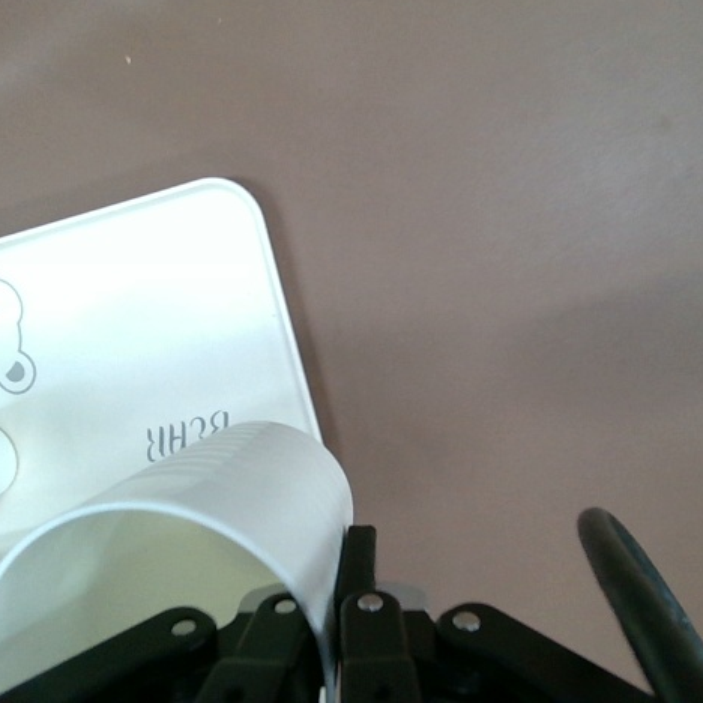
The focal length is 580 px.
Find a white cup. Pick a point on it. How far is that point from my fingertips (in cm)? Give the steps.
Where the fingertips would meet: at (340, 556), depth ≈ 16.4 cm
White cup: at (241, 514), depth ≈ 12.6 cm
Forward = object depth − fingertip depth = 12.6 − 16.4 = -3.8 cm
Right of the fingertips ≈ -1.9 cm
Down from the fingertips ≈ -2.3 cm
Straight-line distance = √(forward² + right² + down²) = √((-3.8)² + (-1.9)² + (-2.3)²) = 4.8 cm
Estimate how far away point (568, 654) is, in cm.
10.0
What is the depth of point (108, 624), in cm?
16.8
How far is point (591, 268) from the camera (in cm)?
35.7
